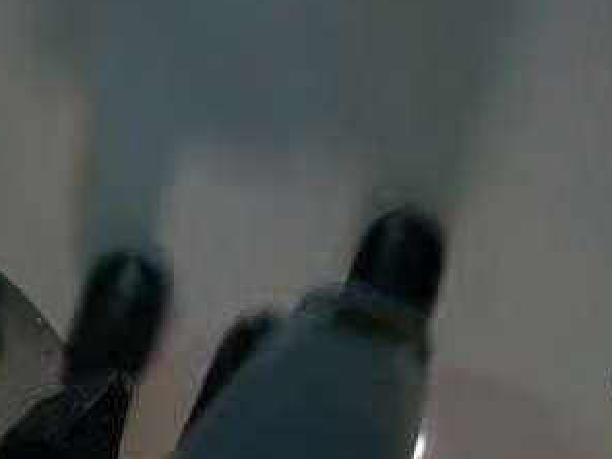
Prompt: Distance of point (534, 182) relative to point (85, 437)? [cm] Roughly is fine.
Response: 55 cm

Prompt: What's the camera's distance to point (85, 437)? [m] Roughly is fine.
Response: 0.09 m

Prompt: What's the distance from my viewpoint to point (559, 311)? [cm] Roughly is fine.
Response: 60 cm

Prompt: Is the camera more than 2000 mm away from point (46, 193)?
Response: no

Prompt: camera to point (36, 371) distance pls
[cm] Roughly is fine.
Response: 42 cm

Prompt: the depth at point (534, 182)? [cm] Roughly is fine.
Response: 61 cm

